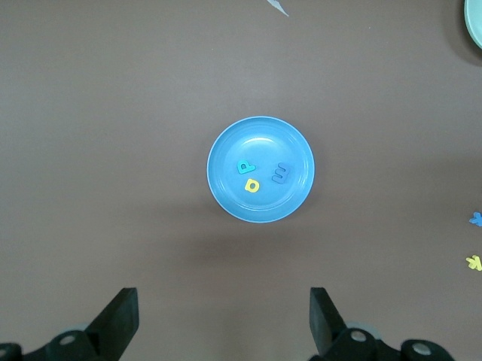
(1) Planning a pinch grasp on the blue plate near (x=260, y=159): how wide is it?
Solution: 19.6 centimetres
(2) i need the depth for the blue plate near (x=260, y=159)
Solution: 54.9 centimetres
